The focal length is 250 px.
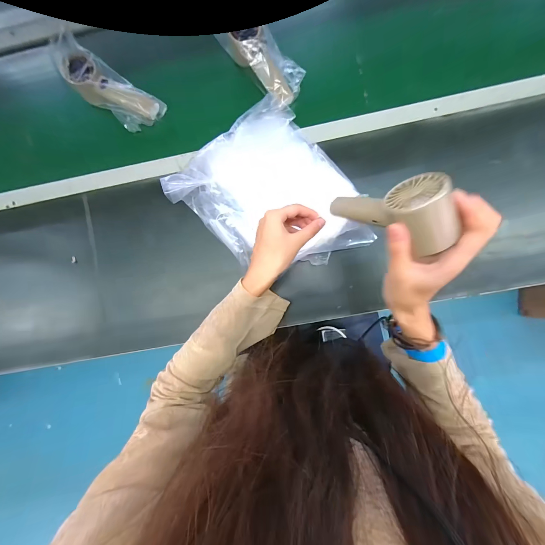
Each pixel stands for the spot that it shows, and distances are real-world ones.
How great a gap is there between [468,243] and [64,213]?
68.1cm

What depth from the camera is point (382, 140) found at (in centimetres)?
45.2

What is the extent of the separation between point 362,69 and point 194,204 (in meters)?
0.379

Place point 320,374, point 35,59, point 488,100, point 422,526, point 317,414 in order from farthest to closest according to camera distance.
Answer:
1. point 35,59
2. point 488,100
3. point 320,374
4. point 317,414
5. point 422,526

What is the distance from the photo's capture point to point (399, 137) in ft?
1.451

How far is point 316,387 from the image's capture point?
0.942 feet

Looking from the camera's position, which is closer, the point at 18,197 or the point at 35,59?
the point at 18,197

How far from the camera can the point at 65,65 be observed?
41.3 centimetres

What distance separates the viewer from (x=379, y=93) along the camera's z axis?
0.447 metres

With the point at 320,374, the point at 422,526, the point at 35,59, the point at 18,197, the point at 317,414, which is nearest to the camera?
the point at 422,526

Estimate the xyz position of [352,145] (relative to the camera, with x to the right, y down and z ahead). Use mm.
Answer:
(148, -233, 463)

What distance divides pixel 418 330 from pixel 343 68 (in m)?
0.468

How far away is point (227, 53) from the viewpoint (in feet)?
1.501

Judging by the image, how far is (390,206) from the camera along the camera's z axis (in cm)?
23.4

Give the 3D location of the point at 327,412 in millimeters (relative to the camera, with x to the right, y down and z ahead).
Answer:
(57, 146, 261)

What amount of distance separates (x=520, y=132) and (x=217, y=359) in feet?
1.965

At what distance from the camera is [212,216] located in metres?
0.424

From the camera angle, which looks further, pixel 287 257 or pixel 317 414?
pixel 287 257

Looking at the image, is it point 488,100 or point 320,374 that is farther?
point 488,100

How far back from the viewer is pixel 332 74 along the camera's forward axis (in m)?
0.463

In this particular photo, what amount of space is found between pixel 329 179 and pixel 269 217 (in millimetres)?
168

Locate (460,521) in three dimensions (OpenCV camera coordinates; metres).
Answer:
(0.117, 0.155, 0.157)

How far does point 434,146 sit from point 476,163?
0.245 feet
